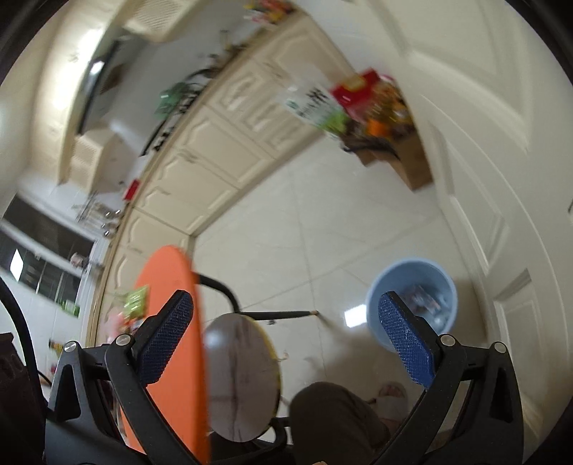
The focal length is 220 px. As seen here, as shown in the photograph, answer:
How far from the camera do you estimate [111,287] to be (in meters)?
1.21

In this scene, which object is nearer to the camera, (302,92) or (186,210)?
(302,92)

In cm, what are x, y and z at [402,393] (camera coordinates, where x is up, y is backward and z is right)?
(-53.7, -50.1, 39.0)

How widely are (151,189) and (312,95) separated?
1.40 m

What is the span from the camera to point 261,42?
850 millimetres

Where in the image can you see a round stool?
[240, 376]

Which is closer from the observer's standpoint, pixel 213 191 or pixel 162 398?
pixel 162 398

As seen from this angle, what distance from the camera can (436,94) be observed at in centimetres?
22.0

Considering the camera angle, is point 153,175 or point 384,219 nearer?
point 384,219

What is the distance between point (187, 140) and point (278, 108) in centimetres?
62.7

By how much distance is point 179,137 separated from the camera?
124.5 cm

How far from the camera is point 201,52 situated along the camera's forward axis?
1.17 m

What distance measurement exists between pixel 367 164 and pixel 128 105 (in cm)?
199.2

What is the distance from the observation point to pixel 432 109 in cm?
27.2

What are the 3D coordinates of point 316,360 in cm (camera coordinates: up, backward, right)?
(-53.0, -78.6, 12.9)

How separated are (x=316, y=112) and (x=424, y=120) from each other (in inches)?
35.56

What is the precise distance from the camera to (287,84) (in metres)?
1.07

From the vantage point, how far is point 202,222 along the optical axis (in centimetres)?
191.5
